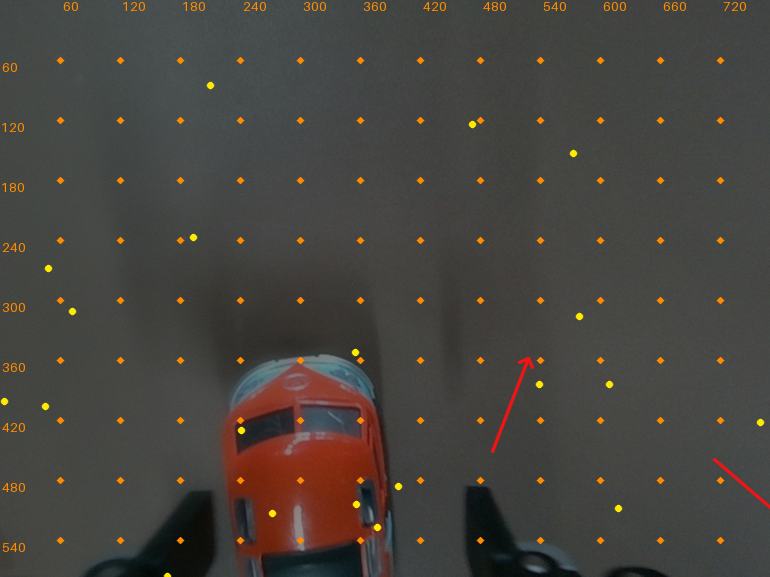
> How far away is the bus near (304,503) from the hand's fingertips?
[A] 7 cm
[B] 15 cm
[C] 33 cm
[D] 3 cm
[D]
